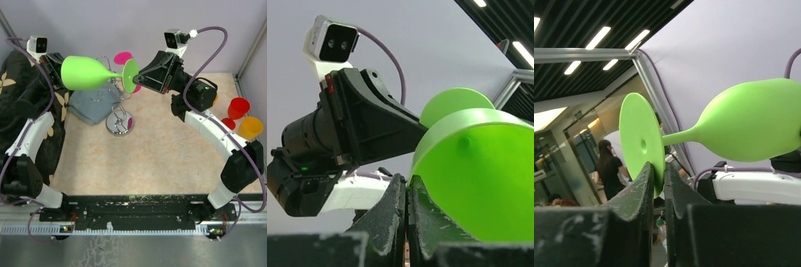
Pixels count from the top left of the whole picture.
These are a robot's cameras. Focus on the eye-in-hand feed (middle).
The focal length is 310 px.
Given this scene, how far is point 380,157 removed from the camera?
0.302 m

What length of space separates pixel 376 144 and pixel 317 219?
28.30 inches

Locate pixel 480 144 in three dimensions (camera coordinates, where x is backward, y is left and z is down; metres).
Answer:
(-0.196, -0.052, 0.007)

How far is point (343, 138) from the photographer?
30.8 cm

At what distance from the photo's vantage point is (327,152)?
34.6cm

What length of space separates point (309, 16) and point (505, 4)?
2548 mm

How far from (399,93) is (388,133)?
23.96 inches

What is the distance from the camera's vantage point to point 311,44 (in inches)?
12.92

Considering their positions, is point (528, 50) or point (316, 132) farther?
point (528, 50)

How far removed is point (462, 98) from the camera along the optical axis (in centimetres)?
27.0

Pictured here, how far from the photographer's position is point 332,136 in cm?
31.2

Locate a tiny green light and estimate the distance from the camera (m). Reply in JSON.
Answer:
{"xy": [303, 165], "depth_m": 0.381}

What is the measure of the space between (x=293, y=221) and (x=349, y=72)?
73.5 centimetres

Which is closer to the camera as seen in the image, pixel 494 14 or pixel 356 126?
pixel 356 126

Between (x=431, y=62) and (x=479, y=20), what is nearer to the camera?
(x=431, y=62)

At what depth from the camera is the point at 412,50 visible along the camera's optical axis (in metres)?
0.867

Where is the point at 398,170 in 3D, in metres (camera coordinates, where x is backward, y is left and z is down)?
(-0.954, 0.007, 0.117)

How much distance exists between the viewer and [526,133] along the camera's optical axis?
0.527 feet
